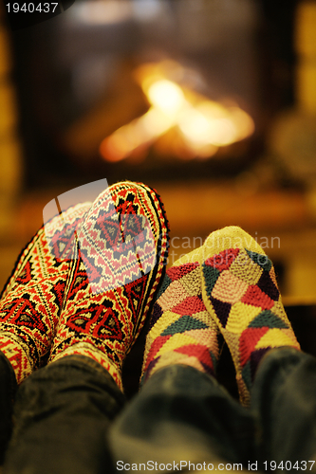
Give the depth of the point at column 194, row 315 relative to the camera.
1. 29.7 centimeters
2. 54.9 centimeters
2. 54.9 centimeters

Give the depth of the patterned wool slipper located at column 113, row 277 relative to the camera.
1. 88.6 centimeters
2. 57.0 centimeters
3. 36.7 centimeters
2. 57.0 centimeters

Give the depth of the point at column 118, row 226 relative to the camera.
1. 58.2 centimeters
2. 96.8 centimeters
1. 58.2 centimeters

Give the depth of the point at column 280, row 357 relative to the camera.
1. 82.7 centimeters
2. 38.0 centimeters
2. 38.0 centimeters

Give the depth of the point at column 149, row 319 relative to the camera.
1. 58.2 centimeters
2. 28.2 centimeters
1. 58.2 centimeters

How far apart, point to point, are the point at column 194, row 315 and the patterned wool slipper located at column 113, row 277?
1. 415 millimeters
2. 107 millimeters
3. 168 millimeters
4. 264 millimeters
2. 107 millimeters

